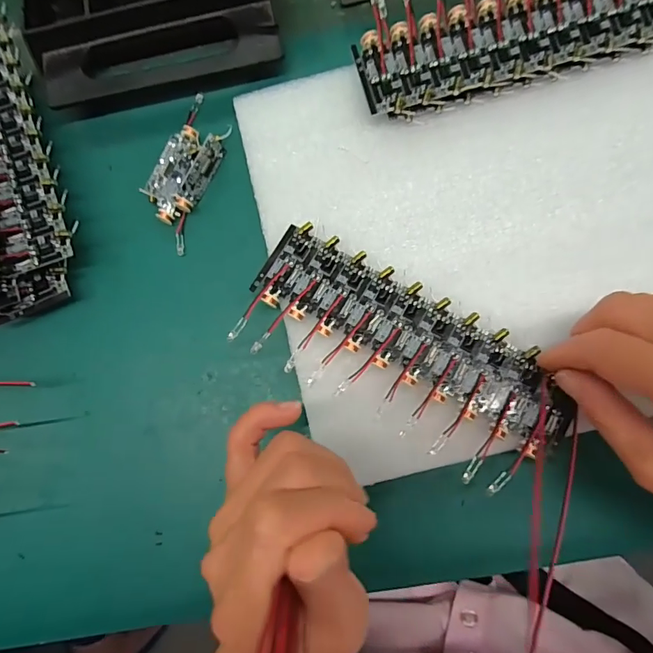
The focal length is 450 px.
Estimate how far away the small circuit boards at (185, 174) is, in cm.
25.3
